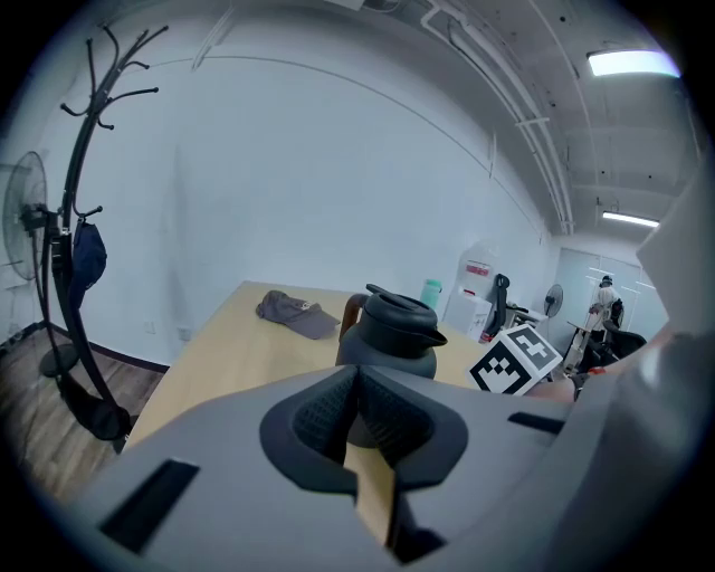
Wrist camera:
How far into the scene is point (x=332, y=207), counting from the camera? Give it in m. 0.957 meters
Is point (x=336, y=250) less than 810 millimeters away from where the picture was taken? nope
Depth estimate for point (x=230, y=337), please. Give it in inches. 15.2 inches
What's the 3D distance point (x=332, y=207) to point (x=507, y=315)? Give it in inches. 113.4 inches
